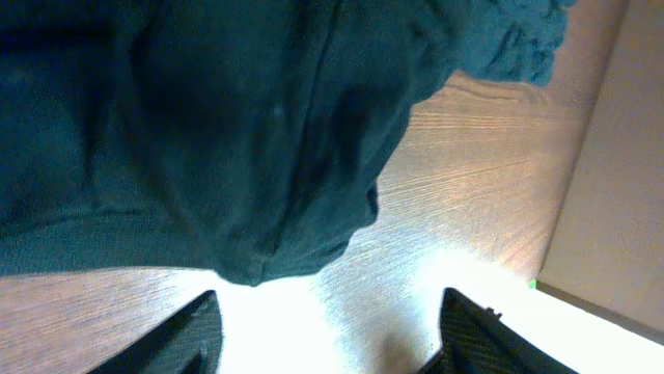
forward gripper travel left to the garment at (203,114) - 2.0 cm
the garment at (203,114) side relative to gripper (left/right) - left
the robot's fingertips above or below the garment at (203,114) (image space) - below
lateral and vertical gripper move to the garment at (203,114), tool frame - left: 3.4 cm / up: 5.0 cm
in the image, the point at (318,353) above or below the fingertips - below
